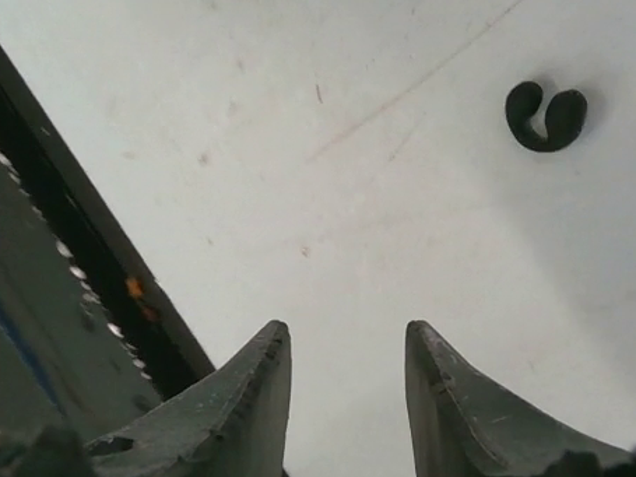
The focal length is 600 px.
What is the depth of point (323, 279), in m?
0.250
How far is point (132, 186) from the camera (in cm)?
27.2
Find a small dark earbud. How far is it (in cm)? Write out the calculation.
Pixel: (566, 107)
Edge pixels: (505, 111), (582, 126)
Span in the image = sqrt((582 - 505)^2 + (126 - 111)^2) = 78 px
Actual span ≈ 2.6 cm
Distance from the camera = focal length * actual span / span in the image = 600 * 2.6 / 78 = 20.0 cm
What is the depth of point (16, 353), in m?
0.311
